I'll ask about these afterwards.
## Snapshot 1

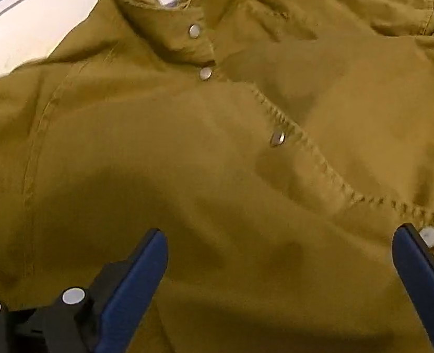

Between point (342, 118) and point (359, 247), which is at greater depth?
Point (342, 118) lies farther out.

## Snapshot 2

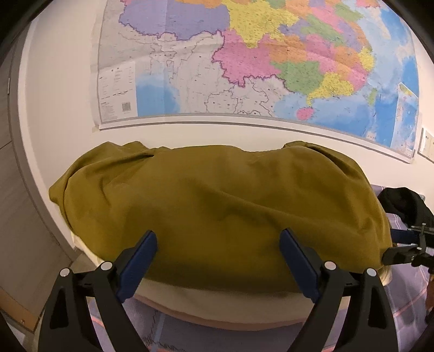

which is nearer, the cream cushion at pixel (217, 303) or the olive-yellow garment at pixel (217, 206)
the cream cushion

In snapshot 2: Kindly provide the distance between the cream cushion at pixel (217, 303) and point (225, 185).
I'd say 0.119 m.

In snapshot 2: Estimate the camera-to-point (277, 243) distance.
Its depth is about 0.114 m.

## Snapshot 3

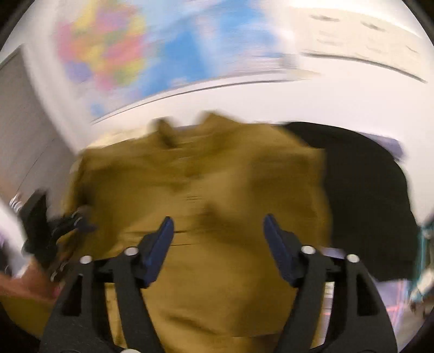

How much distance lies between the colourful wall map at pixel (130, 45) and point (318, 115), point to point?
My estimate is 0.422 m.

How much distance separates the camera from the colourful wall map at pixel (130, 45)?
Somewhere near 0.258 m.

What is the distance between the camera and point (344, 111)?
Its depth is about 0.196 m.

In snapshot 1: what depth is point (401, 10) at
0.262 m.

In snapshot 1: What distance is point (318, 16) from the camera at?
The camera is 0.293 m from point (318, 16).

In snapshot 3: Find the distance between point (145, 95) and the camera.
Point (145, 95) sits about 0.367 m away.

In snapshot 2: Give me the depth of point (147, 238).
0.097 m.

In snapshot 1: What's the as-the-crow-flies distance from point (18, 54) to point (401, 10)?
roughly 0.451 m

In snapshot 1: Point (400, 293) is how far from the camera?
It's roughly 0.128 m from the lens.

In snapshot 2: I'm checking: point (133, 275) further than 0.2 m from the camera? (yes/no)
no

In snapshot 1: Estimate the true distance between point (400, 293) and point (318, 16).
0.281 m

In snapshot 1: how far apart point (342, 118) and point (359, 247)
Roughly 0.099 m in a straight line.

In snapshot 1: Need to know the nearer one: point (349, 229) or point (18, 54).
Point (349, 229).

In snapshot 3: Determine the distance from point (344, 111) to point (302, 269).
roughly 0.256 m

